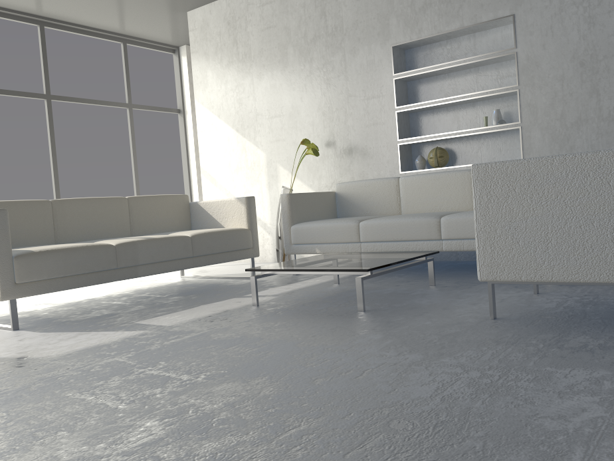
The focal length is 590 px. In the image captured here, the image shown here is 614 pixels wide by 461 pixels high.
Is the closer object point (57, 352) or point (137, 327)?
point (57, 352)

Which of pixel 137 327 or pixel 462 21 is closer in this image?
pixel 137 327

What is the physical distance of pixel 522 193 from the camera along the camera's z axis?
2092 millimetres

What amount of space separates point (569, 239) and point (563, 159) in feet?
0.90

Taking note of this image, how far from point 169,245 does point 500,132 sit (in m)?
2.51

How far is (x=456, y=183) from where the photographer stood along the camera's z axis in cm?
409

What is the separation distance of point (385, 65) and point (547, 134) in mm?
1351

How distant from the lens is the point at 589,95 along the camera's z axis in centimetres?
377

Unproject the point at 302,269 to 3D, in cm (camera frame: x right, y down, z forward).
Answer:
(-2, 19, 281)

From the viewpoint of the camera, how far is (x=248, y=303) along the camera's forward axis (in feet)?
10.2

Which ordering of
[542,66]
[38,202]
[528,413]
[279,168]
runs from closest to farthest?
1. [528,413]
2. [38,202]
3. [542,66]
4. [279,168]

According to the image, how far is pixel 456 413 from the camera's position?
1.32 meters

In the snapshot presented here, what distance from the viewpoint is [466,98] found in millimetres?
4242

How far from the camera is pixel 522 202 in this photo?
209cm

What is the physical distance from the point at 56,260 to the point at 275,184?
2628 mm

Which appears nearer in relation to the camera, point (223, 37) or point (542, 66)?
point (542, 66)

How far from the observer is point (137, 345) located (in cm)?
227

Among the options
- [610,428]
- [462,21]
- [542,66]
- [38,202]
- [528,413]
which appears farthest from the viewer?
[462,21]

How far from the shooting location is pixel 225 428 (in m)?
1.33

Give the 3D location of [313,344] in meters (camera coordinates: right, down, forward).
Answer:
(0.02, 0.40, 2.08)

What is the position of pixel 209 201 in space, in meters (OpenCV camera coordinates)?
(-0.73, -0.22, 4.41)

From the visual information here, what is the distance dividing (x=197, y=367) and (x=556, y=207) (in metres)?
1.32

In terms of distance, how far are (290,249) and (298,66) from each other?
1766 millimetres
